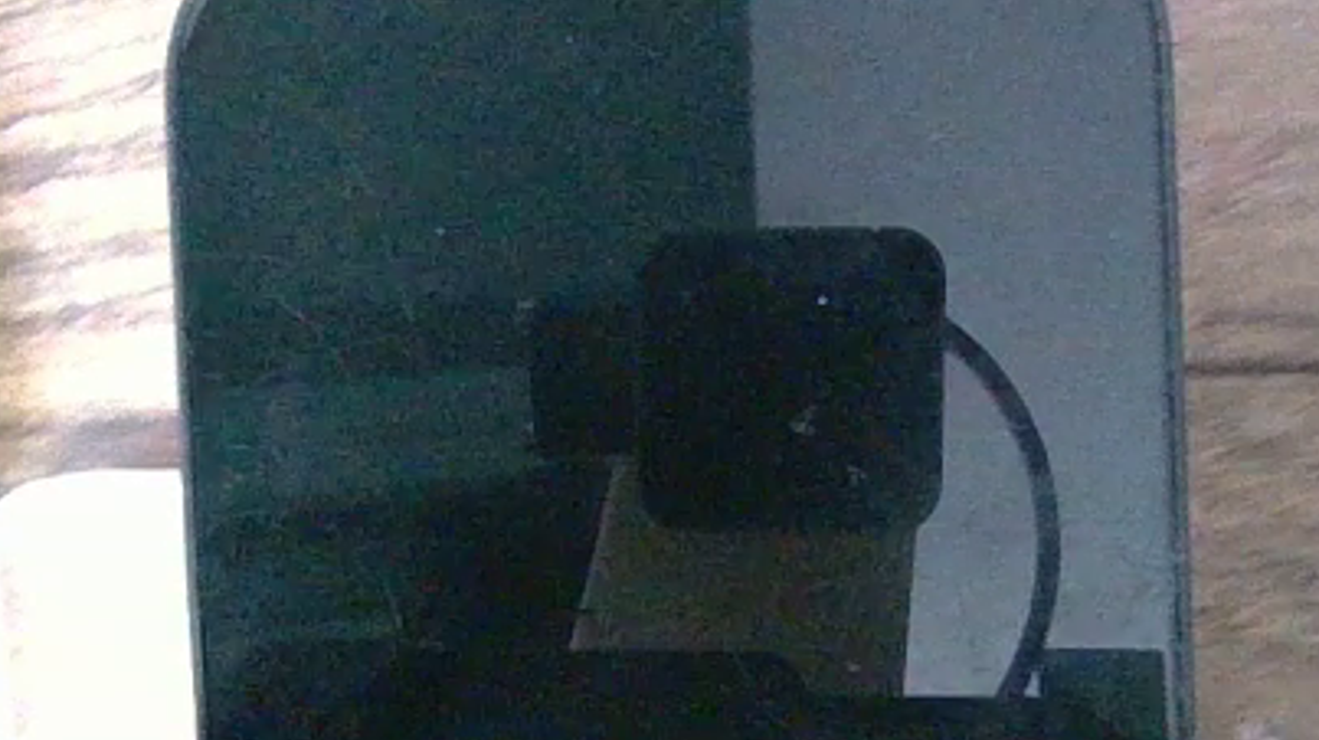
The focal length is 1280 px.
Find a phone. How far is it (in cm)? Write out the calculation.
Pixel: (679, 263)
Edges: (195, 570), (1182, 529)
Span in pixels = √((1182 − 195)² + (570 − 529)²) = 988 px
True span ≈ 6.7 cm
Depth = focal length × true span / span in pixels = 1280 × 6.7 / 988 = 8.7 cm
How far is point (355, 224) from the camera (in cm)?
8.5
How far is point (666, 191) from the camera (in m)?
0.084
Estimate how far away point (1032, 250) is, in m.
0.083
